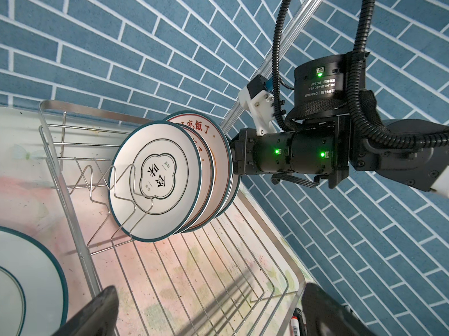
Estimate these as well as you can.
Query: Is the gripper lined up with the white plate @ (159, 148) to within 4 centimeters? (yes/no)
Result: No
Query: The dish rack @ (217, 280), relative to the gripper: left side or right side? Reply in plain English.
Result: Going by the photo, right.
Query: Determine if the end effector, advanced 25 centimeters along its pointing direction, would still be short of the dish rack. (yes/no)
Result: No
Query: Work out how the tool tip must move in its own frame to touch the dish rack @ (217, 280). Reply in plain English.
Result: Move 1.9 centimeters to the right, 23.9 centimeters down and 19.2 centimeters forward.
